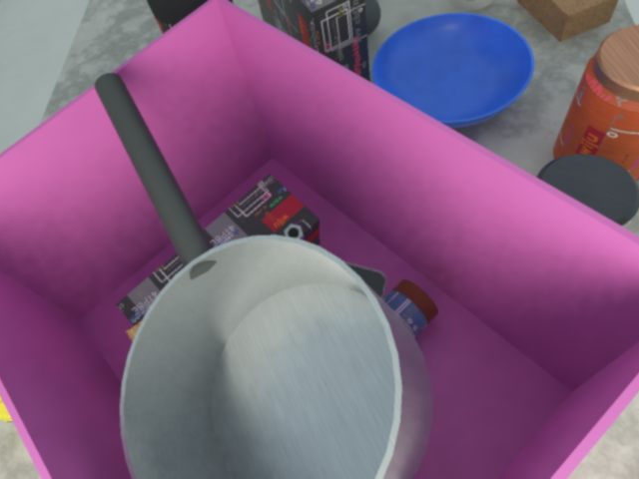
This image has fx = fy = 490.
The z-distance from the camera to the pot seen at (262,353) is 36.5 cm.
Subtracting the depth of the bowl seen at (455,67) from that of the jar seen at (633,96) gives -21.0 cm.
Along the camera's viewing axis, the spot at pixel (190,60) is 43.4 cm out.
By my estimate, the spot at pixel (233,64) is 47.2 cm from the camera.
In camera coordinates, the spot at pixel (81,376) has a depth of 39.5 cm.
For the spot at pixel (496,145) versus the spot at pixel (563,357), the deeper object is the spot at pixel (496,145).
